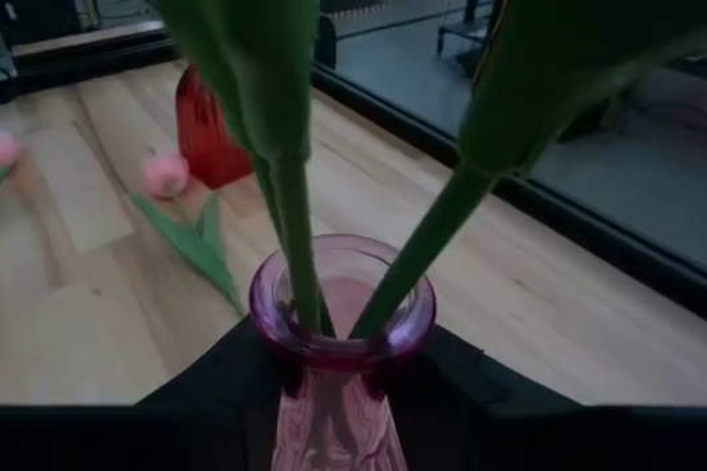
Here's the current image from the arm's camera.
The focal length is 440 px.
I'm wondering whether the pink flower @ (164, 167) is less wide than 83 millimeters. Yes.
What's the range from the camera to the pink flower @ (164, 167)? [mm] 333 millimeters.
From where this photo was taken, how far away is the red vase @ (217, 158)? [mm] 340 millimeters.
